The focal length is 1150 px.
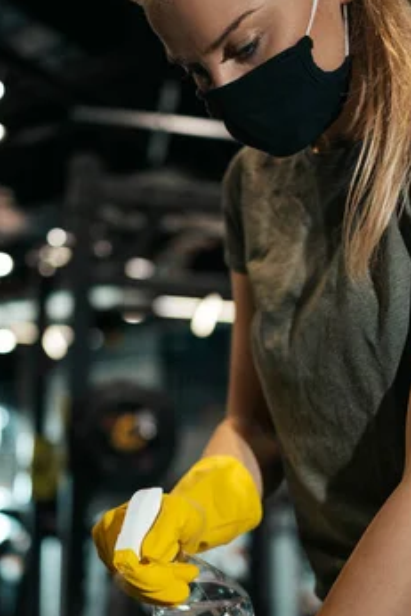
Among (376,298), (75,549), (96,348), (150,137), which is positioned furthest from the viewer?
(96,348)

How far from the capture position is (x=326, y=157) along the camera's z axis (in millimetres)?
1298

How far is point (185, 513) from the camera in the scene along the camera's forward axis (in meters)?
1.20

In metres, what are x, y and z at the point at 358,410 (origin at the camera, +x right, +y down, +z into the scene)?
(0.16, 0.10, 1.18)

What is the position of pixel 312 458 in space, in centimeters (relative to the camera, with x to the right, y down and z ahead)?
(11, 16, 124)

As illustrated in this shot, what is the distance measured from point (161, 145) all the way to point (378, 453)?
7.50m

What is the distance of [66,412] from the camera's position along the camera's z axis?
5.90 m

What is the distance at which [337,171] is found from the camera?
4.18ft

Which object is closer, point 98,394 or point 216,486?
point 216,486

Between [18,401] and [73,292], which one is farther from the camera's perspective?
[18,401]

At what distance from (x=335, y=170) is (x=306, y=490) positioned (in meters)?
0.35

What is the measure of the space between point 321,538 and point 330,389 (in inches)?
6.8

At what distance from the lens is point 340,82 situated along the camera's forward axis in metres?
1.24

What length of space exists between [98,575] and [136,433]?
12.8 ft

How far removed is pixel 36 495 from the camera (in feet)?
20.5

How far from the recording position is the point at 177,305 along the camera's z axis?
11526 mm

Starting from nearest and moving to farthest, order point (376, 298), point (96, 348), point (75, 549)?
point (376, 298), point (75, 549), point (96, 348)

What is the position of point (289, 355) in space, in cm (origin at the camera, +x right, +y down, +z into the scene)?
(9, 5, 125)

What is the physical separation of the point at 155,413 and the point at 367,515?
4.80m

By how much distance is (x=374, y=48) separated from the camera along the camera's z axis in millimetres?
1210

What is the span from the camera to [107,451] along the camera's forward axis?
5752 millimetres

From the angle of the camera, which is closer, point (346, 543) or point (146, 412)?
point (346, 543)

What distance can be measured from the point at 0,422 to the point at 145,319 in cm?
859
